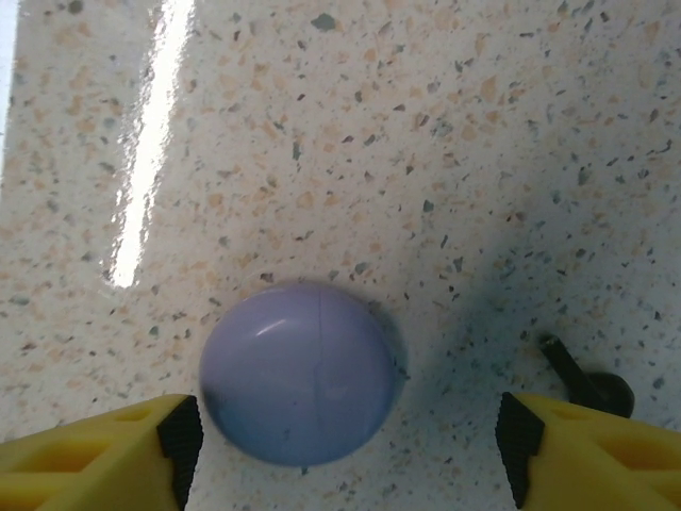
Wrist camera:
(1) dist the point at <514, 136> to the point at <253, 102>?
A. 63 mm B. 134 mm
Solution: A.
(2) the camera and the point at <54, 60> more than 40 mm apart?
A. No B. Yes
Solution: B.
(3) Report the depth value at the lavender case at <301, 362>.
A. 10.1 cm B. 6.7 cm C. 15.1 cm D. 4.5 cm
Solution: A.
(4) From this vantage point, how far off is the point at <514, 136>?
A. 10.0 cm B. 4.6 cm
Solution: A.
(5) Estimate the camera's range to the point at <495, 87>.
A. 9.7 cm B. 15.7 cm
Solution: A.
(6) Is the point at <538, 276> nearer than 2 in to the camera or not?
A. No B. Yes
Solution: A.
